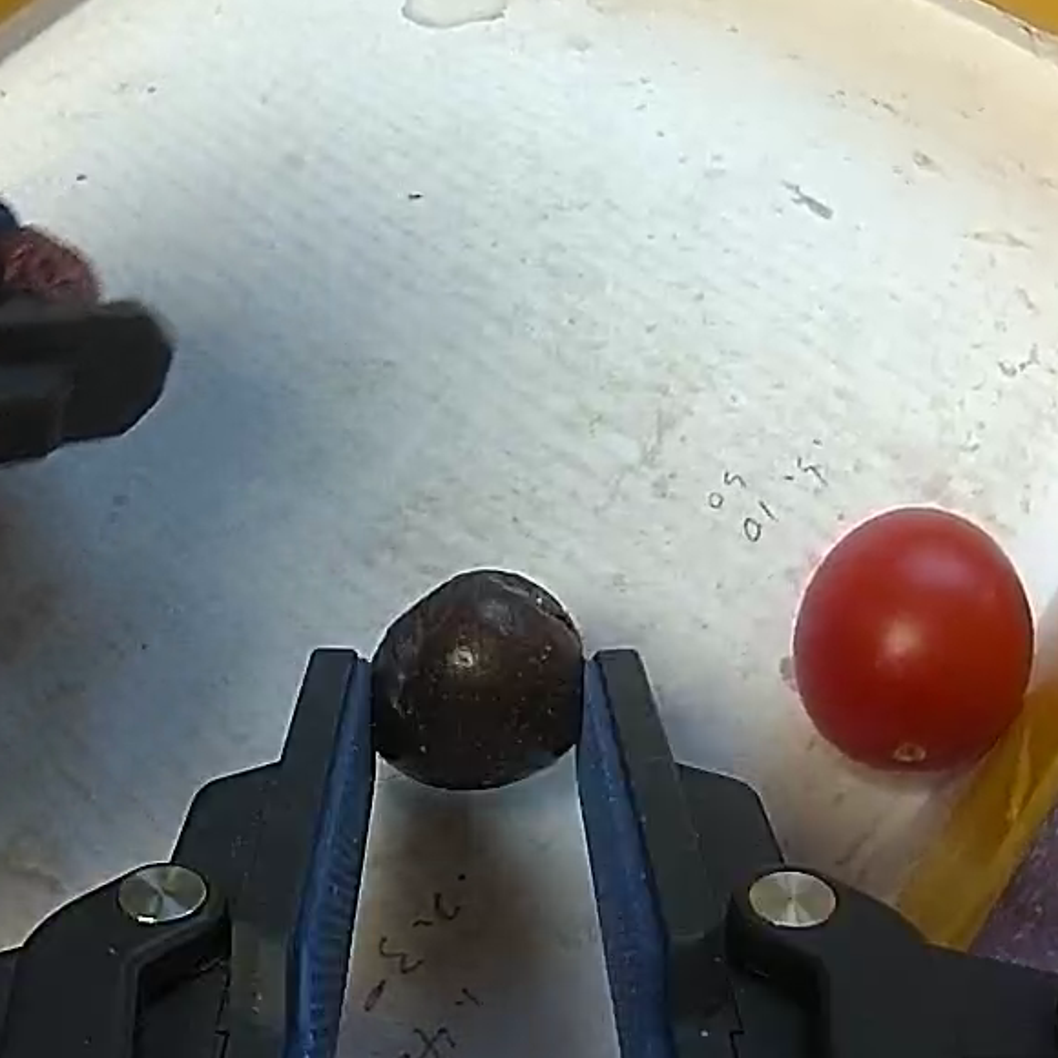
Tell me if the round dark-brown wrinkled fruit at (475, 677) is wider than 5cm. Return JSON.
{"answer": false}

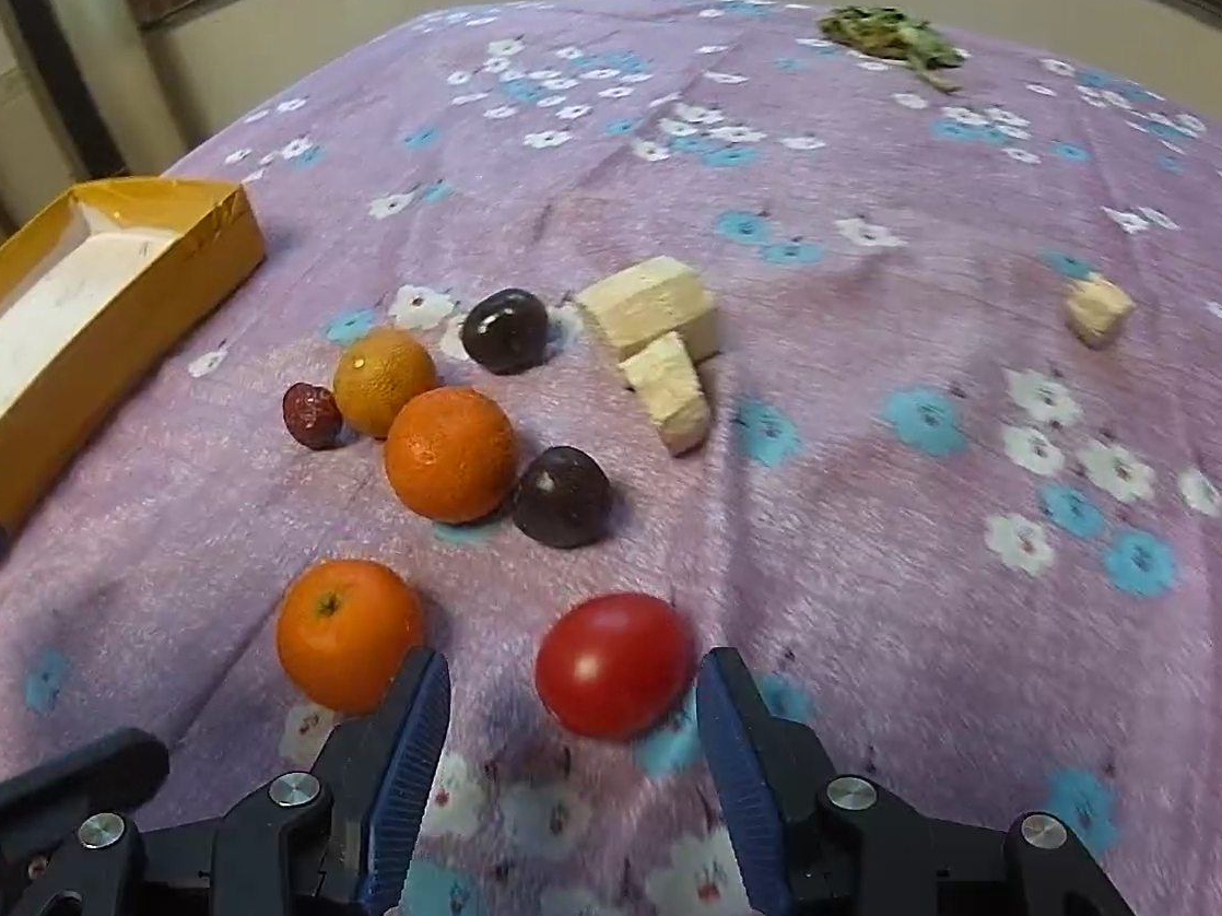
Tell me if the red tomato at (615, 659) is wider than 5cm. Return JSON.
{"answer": false}

